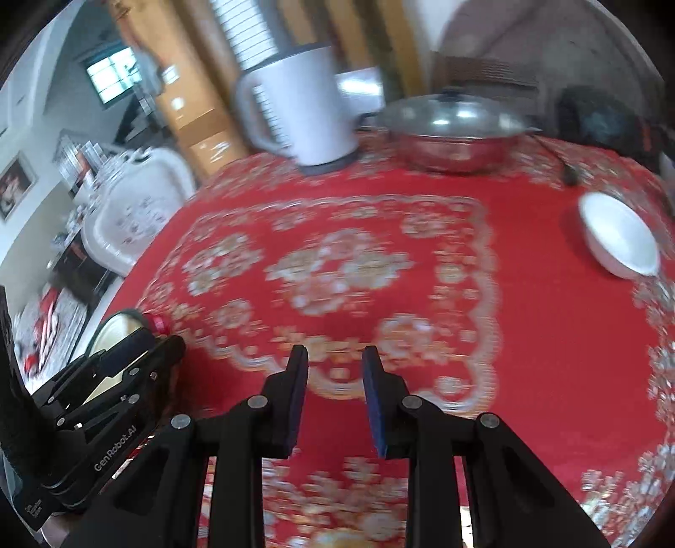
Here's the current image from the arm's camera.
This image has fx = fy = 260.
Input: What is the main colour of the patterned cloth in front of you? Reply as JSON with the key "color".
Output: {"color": "red"}
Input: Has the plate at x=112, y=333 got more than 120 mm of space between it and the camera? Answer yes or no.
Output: yes
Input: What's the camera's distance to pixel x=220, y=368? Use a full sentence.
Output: The depth at pixel x=220, y=368 is 259 mm.
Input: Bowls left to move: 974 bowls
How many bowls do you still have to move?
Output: 974 bowls
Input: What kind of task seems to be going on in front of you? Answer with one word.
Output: Tidying
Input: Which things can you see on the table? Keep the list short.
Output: Kettle, lidded pan, white bowl, patterned tablecloth
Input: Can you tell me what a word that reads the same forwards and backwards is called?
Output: A palindrome
